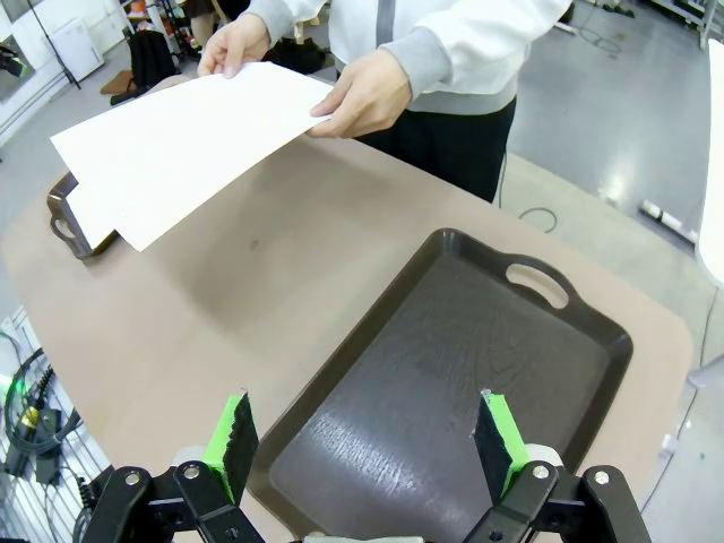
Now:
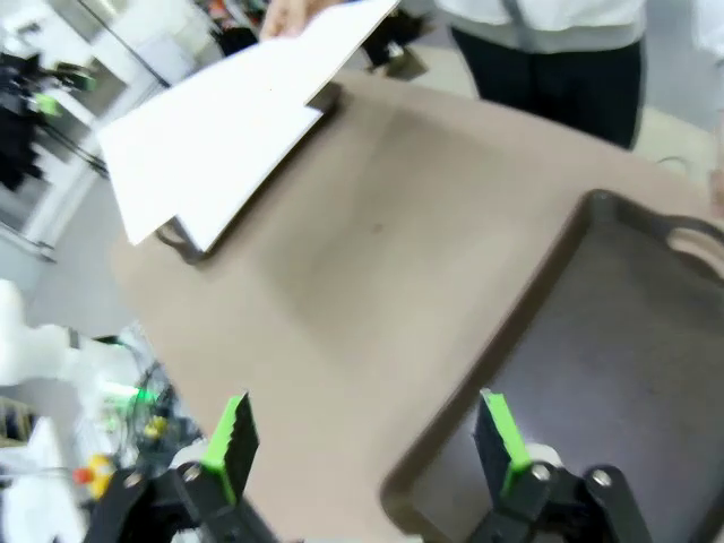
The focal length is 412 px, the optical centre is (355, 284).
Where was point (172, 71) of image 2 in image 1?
[80, 64]
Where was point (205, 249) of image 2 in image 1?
[94, 246]
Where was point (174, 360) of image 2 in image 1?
[58, 349]
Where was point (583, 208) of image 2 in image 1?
[432, 243]
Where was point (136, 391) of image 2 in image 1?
[13, 382]
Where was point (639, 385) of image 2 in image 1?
[472, 389]
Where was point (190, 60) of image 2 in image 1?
[99, 56]
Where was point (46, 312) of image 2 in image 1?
out of view
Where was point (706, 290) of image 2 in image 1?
[537, 316]
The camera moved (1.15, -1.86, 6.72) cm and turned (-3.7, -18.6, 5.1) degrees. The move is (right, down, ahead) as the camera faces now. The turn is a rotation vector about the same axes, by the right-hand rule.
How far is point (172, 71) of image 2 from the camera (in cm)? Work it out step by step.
Match in image 1: (80, 64)
Lens distortion: too large to triangulate
Depth ≈ 300.4 cm
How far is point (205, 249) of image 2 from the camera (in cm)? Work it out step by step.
Match in image 1: (94, 246)
Lens distortion: too large to triangulate
Depth ≈ 60.5 cm
